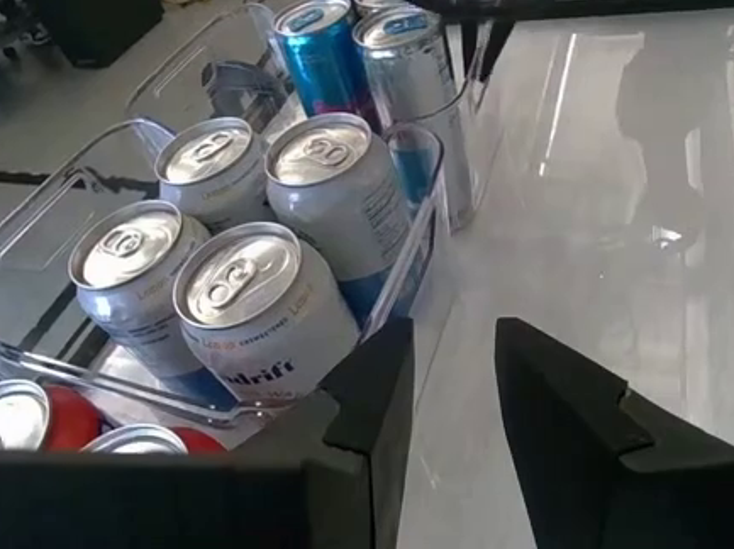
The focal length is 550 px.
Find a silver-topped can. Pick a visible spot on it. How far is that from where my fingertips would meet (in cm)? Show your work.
Where the fingertips would meet: pixel (463, 345), depth ≈ 11.0 cm
Silver-topped can: pixel (211, 168), depth ≈ 27.6 cm
Ahead = object depth − fingertip depth = 27.6 − 11.0 = 16.6 cm
Right of the fingertips ≈ -11.2 cm
Down from the fingertips ≈ -6.0 cm
Straight-line distance = √(ahead² + right² + down²) = √(16.6² + (-11.2)² + (-6.0)²) = 20.9 cm
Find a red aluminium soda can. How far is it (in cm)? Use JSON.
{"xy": [19, 415], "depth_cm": 19.5}
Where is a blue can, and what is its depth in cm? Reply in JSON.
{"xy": [312, 24], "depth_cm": 34.0}
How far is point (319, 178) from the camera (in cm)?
25.2
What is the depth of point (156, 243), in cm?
24.4
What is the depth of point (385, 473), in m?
0.067
